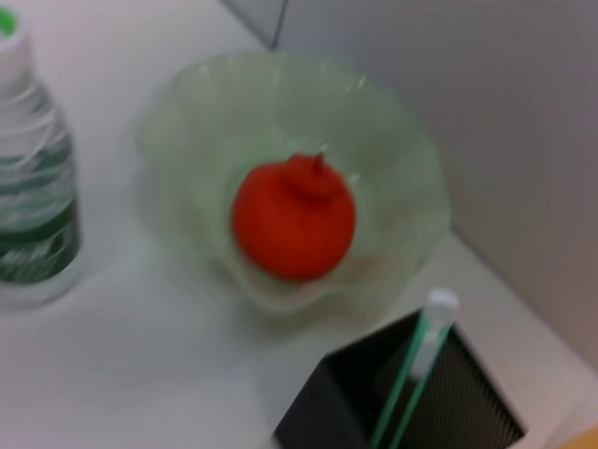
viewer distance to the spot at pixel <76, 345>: 13.4 inches
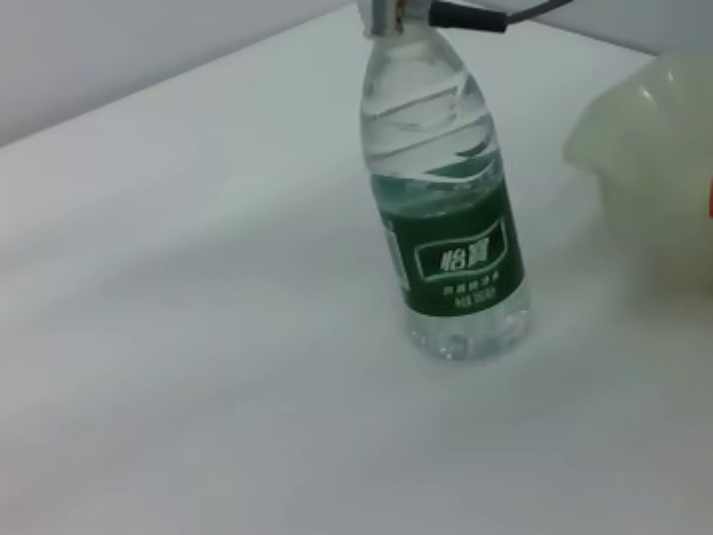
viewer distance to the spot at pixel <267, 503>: 20.1 inches
